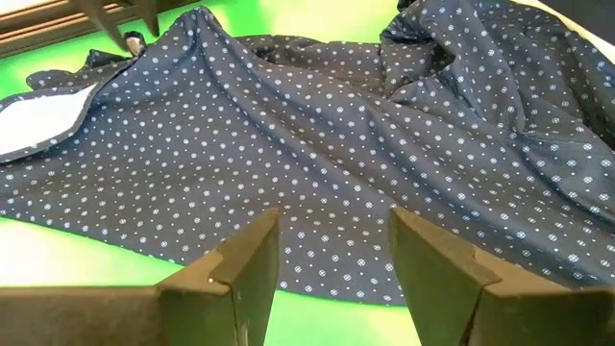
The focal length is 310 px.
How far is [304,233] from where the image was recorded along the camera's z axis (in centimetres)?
23.7

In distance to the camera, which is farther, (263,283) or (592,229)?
(592,229)

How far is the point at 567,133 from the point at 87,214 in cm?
39.2

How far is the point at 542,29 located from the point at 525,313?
13.72 inches

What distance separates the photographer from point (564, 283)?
0.198m

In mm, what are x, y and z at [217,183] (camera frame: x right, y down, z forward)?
(-78, 8, 268)

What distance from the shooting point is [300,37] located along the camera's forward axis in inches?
13.59

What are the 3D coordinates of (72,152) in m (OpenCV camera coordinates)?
(-0.230, -0.021, 0.301)

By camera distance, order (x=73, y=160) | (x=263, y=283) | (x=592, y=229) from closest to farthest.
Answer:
(x=263, y=283), (x=592, y=229), (x=73, y=160)

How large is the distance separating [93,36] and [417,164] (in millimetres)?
442

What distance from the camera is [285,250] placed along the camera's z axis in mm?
233

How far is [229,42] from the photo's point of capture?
11.37 inches

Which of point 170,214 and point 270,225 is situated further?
point 170,214

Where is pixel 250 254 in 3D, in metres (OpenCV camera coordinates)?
(-0.013, 0.018, 0.070)

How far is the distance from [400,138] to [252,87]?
0.469ft

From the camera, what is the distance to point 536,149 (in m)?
0.233

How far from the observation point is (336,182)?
0.815 ft

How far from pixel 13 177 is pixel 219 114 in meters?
0.199

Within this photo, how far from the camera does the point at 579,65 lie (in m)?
0.265

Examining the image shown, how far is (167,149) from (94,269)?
11.8 cm

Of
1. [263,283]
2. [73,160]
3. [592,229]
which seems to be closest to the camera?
[263,283]

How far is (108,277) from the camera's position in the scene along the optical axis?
25.4 cm

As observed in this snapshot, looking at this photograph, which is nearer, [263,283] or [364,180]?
[263,283]
